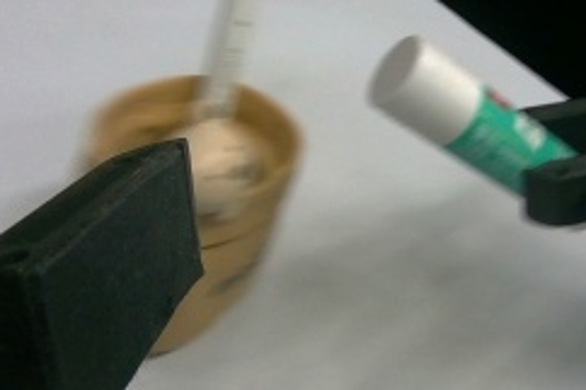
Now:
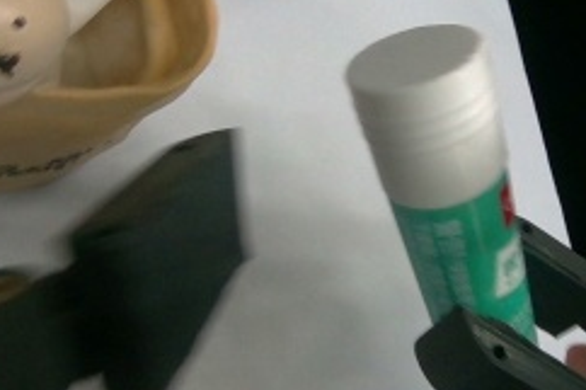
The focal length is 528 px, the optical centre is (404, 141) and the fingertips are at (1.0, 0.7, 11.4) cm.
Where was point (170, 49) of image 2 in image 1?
[271, 149]
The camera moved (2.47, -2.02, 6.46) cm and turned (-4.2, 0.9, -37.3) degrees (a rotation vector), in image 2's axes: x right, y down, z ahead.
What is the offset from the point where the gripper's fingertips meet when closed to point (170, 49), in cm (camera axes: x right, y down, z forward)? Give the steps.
Same point in image 1: (271, 149)
Lens distortion: small
Corrected for the turn = (271, 149) rotated by (4.2, -0.9, 37.3) degrees = (297, 27)
Shift in x = 297 - 170 = 127 px
Pixels from centre = 297 - 404 = -107 px
Depth = (focal length × move right - pixels from centre × move ahead) / shift = (528 × 2.47 - (-107) × 6.46) / 127 = (1304.16 - (-691.22)) / 127 = 1995.38 / 127 = 15.7 cm
Right of the camera = (x - centre x) × depth / focal length = (170 - 404) × 15.7 / 528 = -7.0 cm
Down from the camera = (y - centre y) × depth / focal length = (49 - 141) × 15.7 / 528 = -2.7 cm
From the fingertips = (right, down, depth) - fingertips = (-7.0, -2.7, 15.7) - (1.0, 0.7, 11.4) = (-8.0, -3.4, 4.3) cm
Would closing now pinch that exact spot? no
